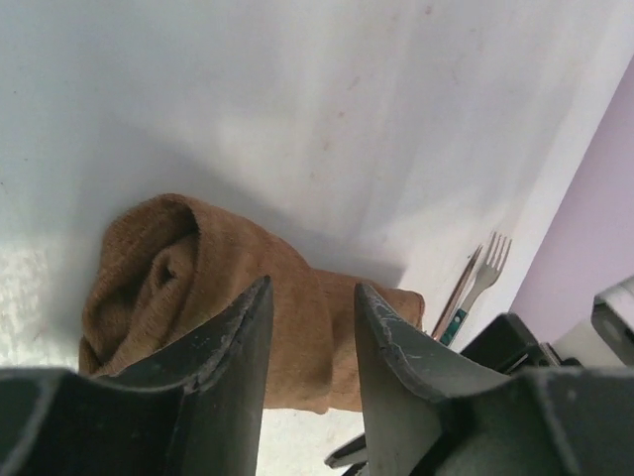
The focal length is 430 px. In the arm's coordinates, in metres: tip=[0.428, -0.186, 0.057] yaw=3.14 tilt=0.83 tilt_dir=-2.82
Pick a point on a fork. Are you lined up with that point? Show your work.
Fork: at (489, 272)
Where the gripper would land if it went straight down: (260, 256)
Gap right in the image ~ 0.332 m
Gap up in the image ~ -0.226 m
Image right, in the arm's axes = (cos(yaw), sin(yaw)) = (cos(3.14), sin(3.14)) = (-1.000, 0.002)
Image up, in the arm's axes = (-sin(yaw), cos(yaw)) = (-0.002, -1.000)
Move = gap right * image right + gap up * image up = 0.332 * (-1.000, 0.002) + (-0.226) * (-0.002, -1.000) = (-0.332, 0.227) m
New position = tip + move = (0.428, -0.186) + (-0.332, 0.227) = (0.096, 0.041) m
Length of the move = sqrt((-0.332)**2 + 0.227**2) = 0.402 m
Lined up (within 0.02 m)? 0.402 >= 0.02, so no
